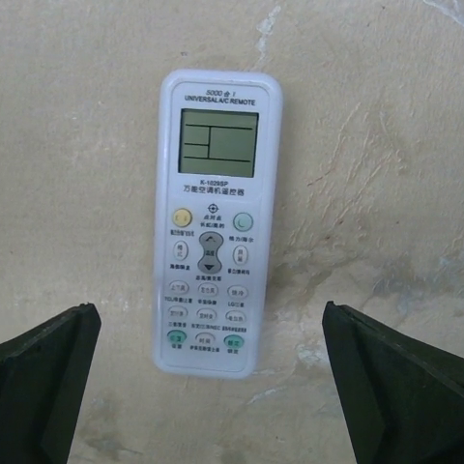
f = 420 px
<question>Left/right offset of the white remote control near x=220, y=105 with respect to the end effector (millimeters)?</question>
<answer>right 4 millimeters</answer>
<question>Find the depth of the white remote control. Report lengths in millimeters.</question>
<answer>around 165 millimeters</answer>
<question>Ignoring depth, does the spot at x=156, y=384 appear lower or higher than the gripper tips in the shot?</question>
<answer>lower</answer>
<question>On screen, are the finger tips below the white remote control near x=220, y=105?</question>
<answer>yes</answer>
